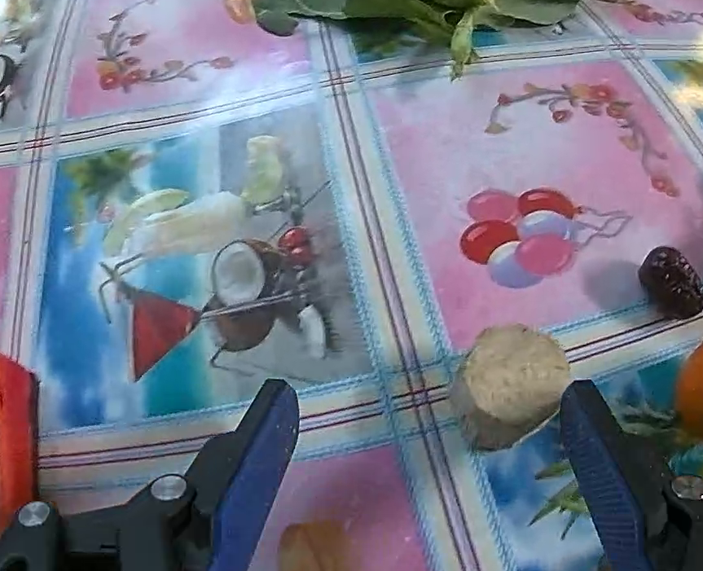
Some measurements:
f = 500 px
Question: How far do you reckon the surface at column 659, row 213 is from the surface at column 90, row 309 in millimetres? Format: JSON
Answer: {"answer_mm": 202}

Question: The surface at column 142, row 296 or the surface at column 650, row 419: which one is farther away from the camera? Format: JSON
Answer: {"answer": "surface at column 142, row 296"}

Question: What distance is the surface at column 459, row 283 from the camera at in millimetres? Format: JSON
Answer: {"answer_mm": 148}

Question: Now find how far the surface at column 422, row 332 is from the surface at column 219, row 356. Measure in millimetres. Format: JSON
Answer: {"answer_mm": 60}

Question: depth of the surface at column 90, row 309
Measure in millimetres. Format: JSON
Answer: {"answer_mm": 159}

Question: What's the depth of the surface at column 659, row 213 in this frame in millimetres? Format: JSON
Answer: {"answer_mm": 152}

